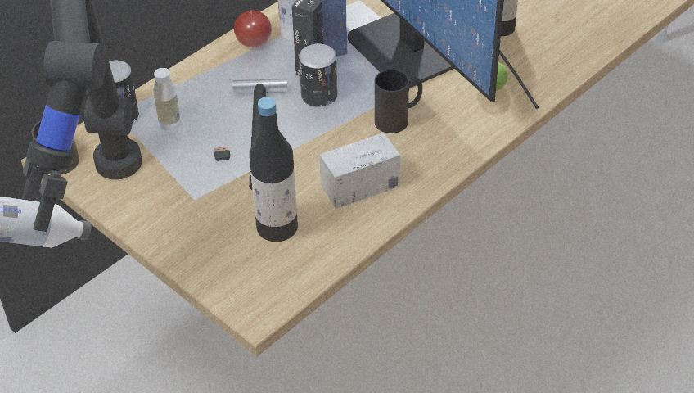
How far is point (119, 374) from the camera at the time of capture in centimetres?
300.9

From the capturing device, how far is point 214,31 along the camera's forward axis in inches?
121.72

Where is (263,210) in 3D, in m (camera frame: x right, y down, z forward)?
(-0.148, 0.024, 2.201)

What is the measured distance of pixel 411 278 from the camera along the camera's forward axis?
3.206 m

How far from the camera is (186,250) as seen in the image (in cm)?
224.1

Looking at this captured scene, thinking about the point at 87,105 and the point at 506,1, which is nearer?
the point at 87,105

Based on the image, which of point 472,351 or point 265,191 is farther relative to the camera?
point 472,351

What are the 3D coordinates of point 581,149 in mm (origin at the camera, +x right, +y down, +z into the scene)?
(666, -134, 3532)

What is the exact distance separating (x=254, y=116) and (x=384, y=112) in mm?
259

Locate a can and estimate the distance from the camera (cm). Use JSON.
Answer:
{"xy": [318, 75], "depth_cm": 244.2}

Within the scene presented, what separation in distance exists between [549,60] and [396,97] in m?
0.402

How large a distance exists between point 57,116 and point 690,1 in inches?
59.56

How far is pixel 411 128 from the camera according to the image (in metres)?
2.458

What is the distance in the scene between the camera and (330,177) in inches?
89.58

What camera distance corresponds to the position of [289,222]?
2.230 m

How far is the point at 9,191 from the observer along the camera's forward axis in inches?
111.80

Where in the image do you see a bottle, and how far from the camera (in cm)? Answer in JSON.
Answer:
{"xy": [272, 178], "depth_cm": 213.7}

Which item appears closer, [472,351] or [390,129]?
[390,129]

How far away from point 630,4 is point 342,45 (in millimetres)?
652
